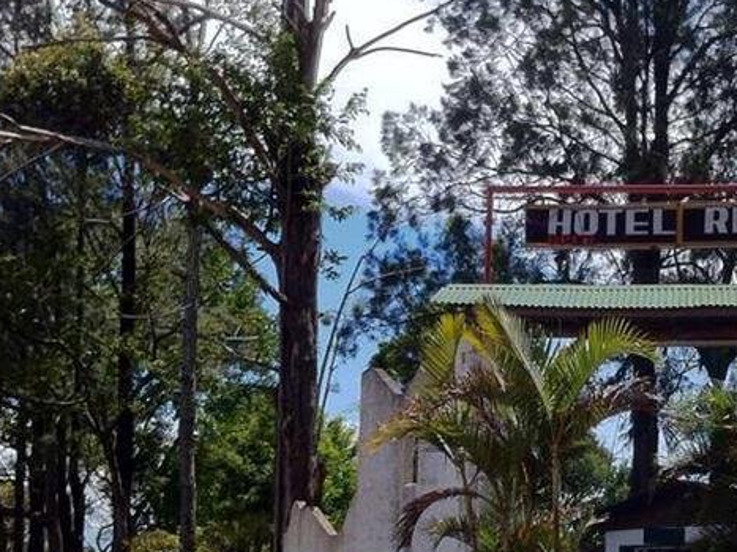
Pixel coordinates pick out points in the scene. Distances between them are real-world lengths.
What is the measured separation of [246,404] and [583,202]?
15.2 metres

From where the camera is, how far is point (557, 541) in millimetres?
12422

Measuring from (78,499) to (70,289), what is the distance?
6017mm

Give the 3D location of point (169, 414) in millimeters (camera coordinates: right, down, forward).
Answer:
(-3892, 2726, 33428)

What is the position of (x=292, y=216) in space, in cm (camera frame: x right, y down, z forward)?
(-88, -69, 1991)

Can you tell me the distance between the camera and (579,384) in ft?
40.4

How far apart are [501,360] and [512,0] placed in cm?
2115

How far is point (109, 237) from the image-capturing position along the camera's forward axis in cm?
2868

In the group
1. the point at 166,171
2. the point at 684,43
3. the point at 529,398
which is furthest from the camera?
the point at 684,43

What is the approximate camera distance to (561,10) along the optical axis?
32351mm

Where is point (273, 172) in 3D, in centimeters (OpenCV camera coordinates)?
(-105, -115, 1919)

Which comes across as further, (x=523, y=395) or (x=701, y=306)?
(x=701, y=306)

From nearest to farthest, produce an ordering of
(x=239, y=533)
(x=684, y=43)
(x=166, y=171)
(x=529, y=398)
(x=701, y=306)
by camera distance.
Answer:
(x=529, y=398) → (x=701, y=306) → (x=166, y=171) → (x=239, y=533) → (x=684, y=43)

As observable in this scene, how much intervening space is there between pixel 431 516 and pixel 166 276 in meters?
14.6

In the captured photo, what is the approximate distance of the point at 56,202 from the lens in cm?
2833

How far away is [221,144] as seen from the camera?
18.8 m

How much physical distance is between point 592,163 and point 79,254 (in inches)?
394

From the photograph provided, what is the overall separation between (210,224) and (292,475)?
130 inches

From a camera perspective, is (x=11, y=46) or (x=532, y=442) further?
(x=11, y=46)

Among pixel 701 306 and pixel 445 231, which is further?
pixel 445 231

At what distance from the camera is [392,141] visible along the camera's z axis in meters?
33.1

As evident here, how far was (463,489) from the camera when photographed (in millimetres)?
12801

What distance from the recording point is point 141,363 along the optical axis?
28.0 metres
